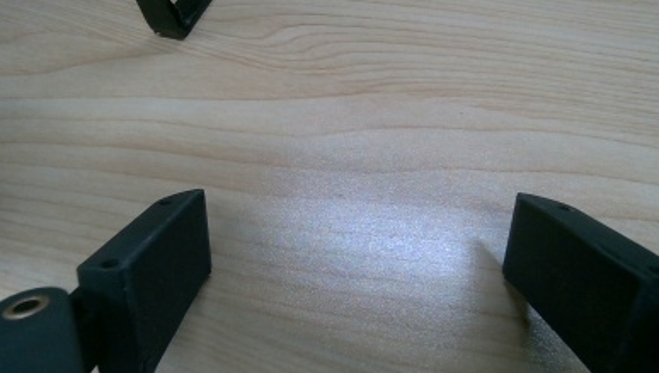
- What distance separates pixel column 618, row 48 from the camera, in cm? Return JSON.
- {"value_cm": 18.7}
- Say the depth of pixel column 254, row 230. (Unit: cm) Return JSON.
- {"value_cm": 14.1}
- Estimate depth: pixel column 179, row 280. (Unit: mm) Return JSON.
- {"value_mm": 85}
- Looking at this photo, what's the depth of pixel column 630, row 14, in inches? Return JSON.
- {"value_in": 7.8}
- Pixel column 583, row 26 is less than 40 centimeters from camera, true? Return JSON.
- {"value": true}
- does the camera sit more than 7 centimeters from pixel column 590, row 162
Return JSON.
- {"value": true}
